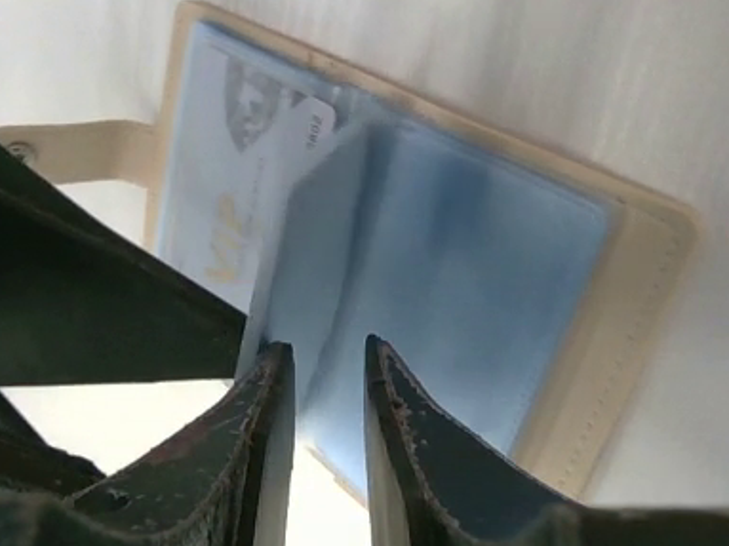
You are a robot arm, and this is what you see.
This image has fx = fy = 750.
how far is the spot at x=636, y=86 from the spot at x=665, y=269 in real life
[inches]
The segment joining the spot at x=665, y=269 and the spot at x=636, y=86 has a length of 1.3 in.

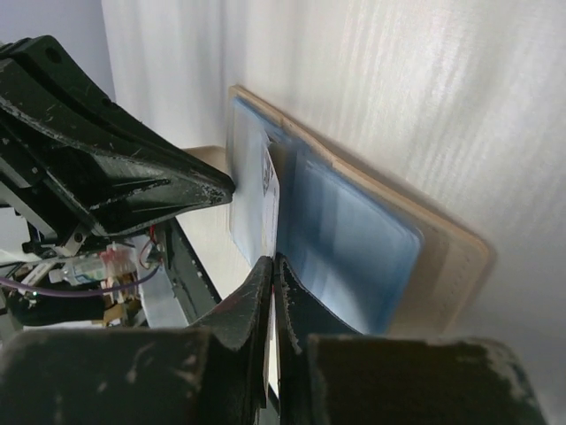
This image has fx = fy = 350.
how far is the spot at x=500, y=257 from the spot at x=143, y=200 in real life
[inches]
The segment joining the spot at x=143, y=200 and the spot at x=500, y=257 has a length of 7.2 in.

